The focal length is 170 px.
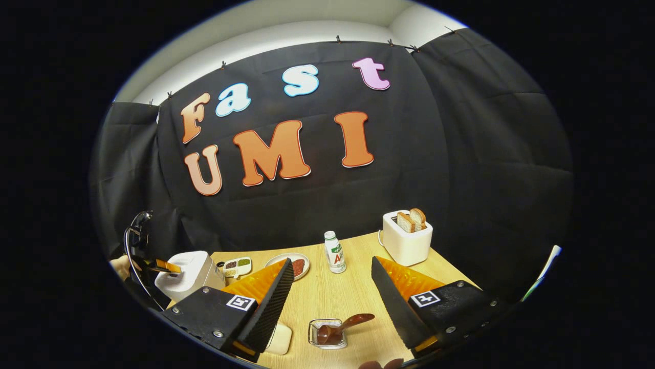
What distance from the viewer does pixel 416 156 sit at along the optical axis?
0.779m

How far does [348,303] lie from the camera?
1.139 ft

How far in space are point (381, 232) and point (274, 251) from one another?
535mm

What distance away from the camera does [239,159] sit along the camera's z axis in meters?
0.738

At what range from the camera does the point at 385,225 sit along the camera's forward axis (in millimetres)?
566

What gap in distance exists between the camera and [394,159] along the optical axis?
78.1cm

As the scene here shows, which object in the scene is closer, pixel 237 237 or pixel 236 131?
pixel 236 131

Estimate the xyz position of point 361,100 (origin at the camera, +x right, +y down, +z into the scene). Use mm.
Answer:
(169, -499, 714)

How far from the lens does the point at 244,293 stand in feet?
0.251

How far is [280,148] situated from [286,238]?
53.1 cm

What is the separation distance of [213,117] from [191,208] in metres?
0.680

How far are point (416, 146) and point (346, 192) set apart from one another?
0.472m

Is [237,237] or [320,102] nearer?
[320,102]

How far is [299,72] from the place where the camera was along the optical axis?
2.172 ft

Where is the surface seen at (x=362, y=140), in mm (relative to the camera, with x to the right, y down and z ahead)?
(164, -261, 756)

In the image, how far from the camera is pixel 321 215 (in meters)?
0.821

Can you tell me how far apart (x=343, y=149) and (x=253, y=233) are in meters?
0.707

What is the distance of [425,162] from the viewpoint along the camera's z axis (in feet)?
2.580

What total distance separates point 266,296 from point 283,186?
2.399ft

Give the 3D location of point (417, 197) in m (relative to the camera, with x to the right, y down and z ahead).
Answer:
(0.502, 0.059, 0.825)
